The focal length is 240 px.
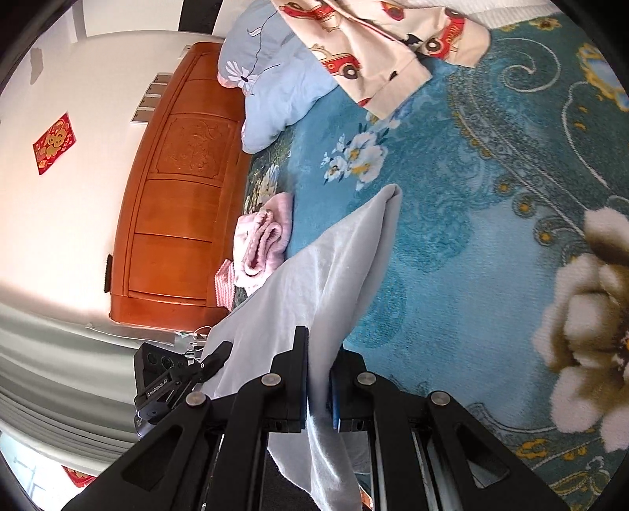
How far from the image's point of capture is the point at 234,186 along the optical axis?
100.7 cm

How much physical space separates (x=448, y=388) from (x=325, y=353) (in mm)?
139

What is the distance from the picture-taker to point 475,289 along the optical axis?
152 mm

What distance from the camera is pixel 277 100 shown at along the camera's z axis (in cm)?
49.9

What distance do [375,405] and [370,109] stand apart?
1.017 feet

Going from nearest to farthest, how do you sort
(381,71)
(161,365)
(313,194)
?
1. (381,71)
2. (161,365)
3. (313,194)

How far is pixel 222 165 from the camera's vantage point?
0.98m

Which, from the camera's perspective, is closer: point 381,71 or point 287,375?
point 287,375

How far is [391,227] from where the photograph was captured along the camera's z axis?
4.49 inches

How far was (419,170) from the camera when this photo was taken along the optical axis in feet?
0.72

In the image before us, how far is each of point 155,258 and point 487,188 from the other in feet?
3.60

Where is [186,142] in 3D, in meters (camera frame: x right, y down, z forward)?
(-0.593, -0.596, 0.905)

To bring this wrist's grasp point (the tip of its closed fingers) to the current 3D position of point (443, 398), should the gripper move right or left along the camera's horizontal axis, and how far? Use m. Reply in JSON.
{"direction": "right", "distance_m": 0.040}

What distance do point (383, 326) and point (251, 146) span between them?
0.80 m

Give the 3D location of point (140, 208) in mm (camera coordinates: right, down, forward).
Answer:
(-769, -273, 845)

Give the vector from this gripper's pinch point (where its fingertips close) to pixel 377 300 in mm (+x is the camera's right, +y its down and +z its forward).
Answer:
(69, -3, 124)

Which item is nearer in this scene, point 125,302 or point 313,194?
point 313,194

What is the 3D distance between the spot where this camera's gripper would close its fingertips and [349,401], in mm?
61

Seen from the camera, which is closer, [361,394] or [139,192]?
[361,394]

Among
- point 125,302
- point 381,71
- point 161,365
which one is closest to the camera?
point 381,71

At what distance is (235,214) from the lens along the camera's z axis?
3.331ft

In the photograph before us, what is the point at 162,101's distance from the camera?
0.84 m

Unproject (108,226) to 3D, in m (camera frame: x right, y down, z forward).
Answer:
(-1.013, -0.214, 0.857)

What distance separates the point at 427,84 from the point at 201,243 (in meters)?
0.99

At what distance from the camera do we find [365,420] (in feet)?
0.20

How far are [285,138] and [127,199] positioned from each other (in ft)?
2.57

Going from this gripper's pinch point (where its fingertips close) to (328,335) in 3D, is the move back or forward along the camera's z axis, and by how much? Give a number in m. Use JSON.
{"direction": "back", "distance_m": 0.035}
